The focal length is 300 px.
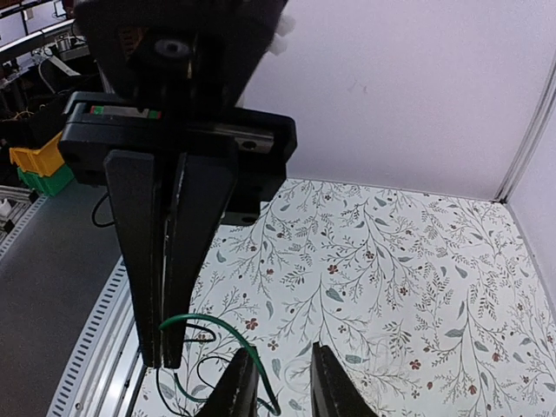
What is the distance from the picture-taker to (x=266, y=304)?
43.6cm

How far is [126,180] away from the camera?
3.50 inches

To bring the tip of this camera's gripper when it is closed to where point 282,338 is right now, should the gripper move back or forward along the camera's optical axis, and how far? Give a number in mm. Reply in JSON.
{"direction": "forward", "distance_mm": 301}

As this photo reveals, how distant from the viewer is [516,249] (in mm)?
498

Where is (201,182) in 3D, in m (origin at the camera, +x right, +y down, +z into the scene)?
(-0.026, -0.008, 0.096)

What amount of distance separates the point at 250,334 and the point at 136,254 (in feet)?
1.151

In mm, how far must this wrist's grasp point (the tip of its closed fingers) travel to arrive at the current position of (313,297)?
367

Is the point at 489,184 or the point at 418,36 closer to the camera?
the point at 418,36

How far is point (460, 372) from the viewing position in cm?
33.5

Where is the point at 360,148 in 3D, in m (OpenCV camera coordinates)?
(0.187, -0.133, 0.659)

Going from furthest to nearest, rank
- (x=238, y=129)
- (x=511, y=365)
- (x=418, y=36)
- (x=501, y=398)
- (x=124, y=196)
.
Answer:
(x=418, y=36), (x=511, y=365), (x=501, y=398), (x=238, y=129), (x=124, y=196)

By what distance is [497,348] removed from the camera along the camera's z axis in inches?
13.83

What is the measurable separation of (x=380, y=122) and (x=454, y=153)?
20.7cm

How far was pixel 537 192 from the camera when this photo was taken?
0.511m

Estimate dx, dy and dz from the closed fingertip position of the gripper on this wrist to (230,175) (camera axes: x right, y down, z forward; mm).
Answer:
(-18, -63, 6)

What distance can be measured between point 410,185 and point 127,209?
725 millimetres

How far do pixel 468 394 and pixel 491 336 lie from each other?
0.373 feet

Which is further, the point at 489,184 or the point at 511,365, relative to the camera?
the point at 489,184

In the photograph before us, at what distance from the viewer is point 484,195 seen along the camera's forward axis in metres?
0.673

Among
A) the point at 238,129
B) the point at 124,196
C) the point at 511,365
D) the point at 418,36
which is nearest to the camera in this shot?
the point at 124,196

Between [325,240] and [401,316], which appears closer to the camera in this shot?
[401,316]

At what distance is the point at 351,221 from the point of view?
22.31 inches

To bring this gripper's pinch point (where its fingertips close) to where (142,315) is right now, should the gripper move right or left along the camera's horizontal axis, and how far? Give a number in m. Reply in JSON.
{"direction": "left", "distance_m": 0.048}

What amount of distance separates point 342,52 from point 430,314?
1.644 ft

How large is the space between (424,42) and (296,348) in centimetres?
58.5

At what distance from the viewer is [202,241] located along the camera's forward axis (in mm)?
96

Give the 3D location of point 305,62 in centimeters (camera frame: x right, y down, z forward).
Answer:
(5.2, -28.9, 54.5)
